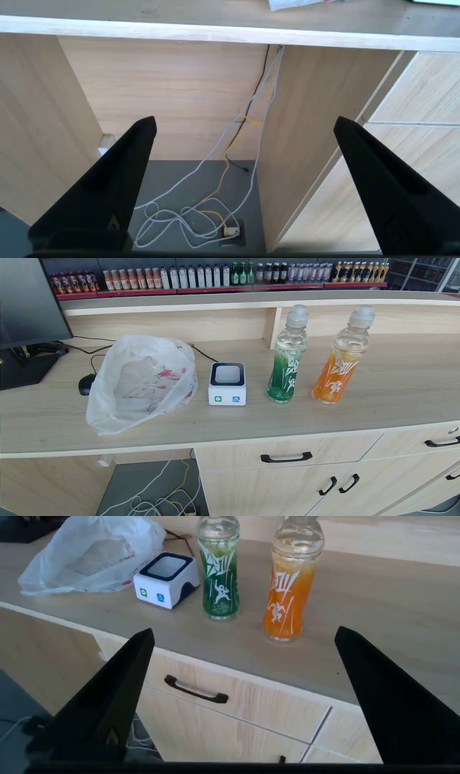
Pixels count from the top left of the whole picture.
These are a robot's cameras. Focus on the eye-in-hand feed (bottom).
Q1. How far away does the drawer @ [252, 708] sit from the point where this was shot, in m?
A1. Around 0.429m.

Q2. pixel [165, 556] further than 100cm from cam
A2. no

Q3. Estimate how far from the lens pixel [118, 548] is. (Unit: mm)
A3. Pixel [118, 548] sits about 699mm away.

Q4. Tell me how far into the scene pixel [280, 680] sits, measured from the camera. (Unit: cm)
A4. The depth is 36.6cm.

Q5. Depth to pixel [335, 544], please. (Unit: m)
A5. 0.645m.

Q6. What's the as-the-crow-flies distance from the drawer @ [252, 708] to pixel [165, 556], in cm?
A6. ~37.2cm

